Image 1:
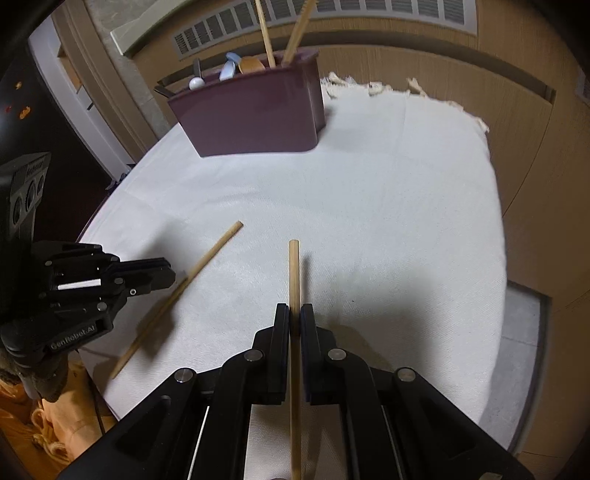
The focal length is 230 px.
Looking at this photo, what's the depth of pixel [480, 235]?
14.3 cm.
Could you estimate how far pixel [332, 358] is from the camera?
7.6 cm.
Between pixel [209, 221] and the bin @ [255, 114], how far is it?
12.3 cm.
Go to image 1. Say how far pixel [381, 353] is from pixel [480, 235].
13.0 cm.
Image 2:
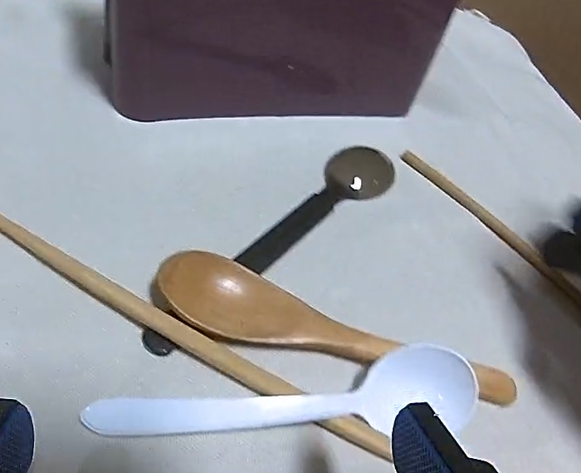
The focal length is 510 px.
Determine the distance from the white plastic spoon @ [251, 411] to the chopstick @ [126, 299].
5.7 cm.
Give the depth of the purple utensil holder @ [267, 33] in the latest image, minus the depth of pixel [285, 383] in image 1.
15.8 cm.
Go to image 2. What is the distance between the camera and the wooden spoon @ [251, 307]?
17.3 cm.
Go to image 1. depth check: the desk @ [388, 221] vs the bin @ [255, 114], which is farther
The bin.
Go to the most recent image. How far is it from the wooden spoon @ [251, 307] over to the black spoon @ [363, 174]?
10.8 cm.
